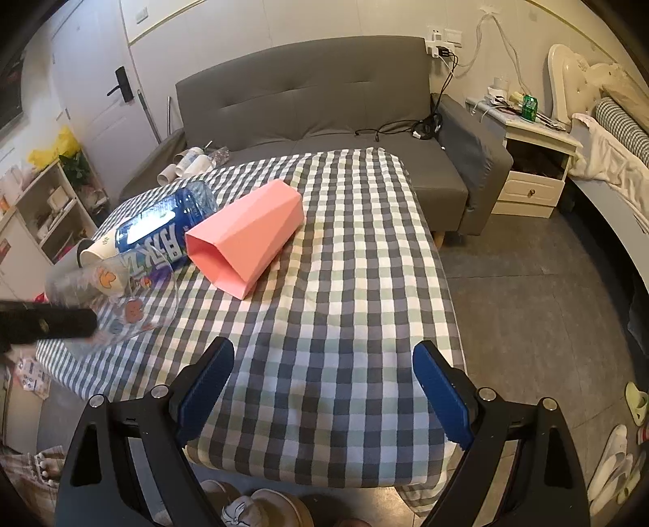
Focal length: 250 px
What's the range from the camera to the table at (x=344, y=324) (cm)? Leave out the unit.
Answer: 16.7
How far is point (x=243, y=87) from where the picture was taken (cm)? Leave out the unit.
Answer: 83.0
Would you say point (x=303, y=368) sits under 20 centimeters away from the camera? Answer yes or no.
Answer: yes
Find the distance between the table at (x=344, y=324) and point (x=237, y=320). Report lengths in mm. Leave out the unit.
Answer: 82
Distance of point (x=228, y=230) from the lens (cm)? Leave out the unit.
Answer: 15.9
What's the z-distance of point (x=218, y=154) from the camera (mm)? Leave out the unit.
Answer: 892
